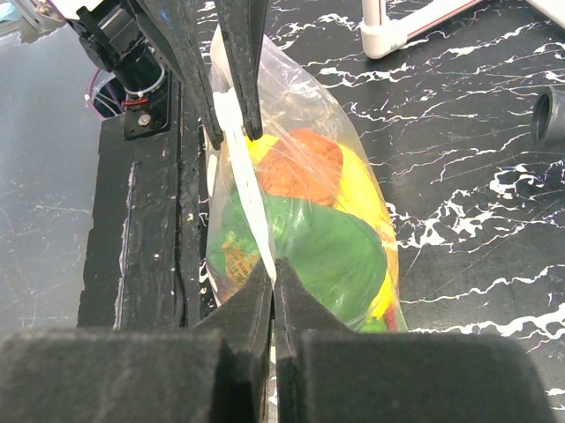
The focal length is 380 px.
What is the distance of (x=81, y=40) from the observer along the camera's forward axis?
469 mm

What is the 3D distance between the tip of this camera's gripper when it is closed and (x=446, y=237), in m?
0.266

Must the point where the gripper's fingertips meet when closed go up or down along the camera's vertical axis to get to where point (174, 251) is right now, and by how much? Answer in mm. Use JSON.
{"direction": "down", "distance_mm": 26}

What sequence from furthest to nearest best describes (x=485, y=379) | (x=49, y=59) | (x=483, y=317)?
1. (x=49, y=59)
2. (x=483, y=317)
3. (x=485, y=379)

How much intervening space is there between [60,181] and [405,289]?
0.480 m

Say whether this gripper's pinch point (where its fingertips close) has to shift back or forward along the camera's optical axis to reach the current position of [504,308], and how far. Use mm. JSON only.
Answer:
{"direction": "forward", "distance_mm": 174}

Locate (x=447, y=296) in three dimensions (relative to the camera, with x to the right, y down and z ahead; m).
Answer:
(0.146, 0.076, 0.339)

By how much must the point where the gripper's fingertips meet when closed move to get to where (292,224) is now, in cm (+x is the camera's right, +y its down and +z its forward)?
(0.8, -1.5, 2.2)

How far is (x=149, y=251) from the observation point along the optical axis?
17.53 inches

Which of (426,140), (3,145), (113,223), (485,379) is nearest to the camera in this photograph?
(485,379)

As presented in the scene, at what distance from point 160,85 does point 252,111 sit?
471 mm

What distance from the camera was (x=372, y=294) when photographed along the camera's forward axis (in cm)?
19.3

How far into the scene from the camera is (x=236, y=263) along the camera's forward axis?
0.165 meters

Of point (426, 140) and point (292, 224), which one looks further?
point (426, 140)

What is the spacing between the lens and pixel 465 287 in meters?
0.338

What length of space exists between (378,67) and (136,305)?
1.332 feet

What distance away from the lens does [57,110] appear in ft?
2.031

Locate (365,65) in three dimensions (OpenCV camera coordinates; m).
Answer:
(0.105, -0.186, 0.490)

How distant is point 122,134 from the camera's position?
550mm

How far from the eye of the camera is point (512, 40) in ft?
1.476

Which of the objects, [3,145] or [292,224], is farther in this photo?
[3,145]

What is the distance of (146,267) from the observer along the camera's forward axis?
43.6cm

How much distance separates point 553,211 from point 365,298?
0.867 ft

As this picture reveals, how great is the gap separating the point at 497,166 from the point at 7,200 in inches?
25.19

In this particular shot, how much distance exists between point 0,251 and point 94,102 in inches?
10.07

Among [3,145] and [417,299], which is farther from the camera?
[3,145]

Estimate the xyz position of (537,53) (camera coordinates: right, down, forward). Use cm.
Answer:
(28.7, -17.9, 43.2)
